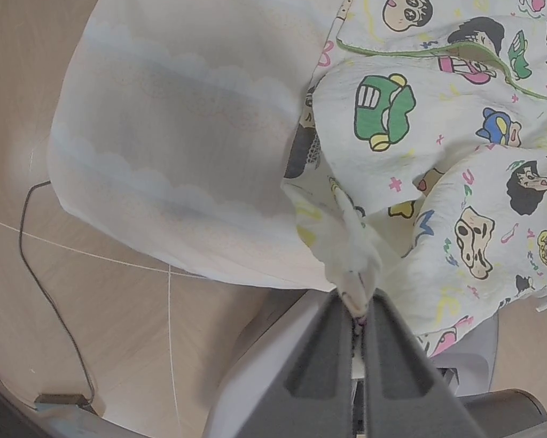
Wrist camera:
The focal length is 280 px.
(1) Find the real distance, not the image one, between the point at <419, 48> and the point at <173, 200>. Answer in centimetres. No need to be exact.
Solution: 19 cm
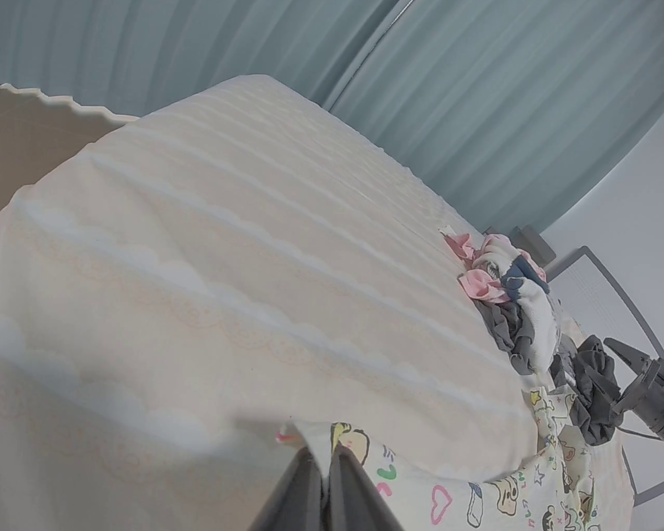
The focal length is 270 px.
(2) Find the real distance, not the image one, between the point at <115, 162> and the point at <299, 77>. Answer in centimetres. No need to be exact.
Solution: 105 cm
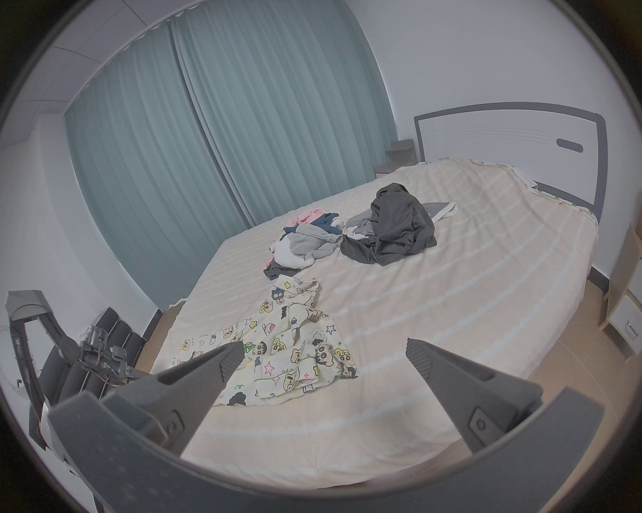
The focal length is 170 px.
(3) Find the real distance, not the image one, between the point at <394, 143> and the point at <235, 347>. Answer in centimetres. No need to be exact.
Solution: 215 cm
